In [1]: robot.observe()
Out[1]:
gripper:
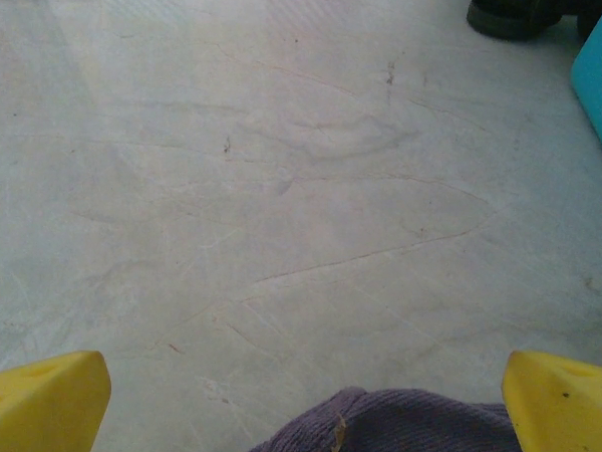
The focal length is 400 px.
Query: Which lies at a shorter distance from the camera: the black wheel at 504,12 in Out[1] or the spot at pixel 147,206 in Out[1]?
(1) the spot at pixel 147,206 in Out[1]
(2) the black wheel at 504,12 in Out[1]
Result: (1)
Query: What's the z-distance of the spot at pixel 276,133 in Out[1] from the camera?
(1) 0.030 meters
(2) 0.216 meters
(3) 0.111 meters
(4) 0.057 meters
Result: (2)
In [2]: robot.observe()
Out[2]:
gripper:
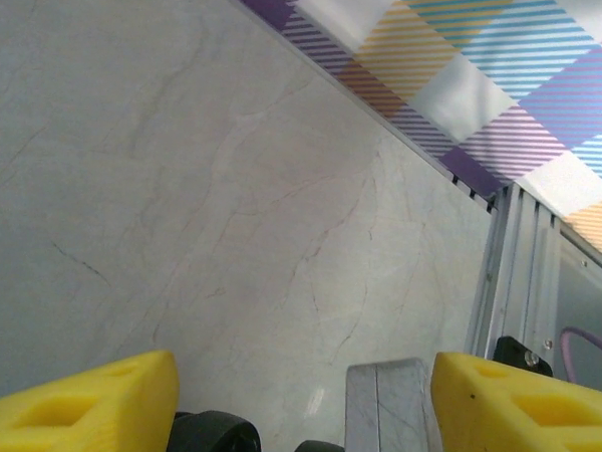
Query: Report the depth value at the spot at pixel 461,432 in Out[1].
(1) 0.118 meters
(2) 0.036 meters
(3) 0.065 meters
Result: (1)
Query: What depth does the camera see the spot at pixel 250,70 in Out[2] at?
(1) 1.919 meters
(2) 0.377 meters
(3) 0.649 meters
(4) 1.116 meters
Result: (2)
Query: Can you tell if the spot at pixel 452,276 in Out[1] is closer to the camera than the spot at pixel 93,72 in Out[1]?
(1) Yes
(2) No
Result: (1)
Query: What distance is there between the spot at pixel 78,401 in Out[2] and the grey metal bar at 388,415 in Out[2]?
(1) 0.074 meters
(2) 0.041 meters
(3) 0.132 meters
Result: (1)
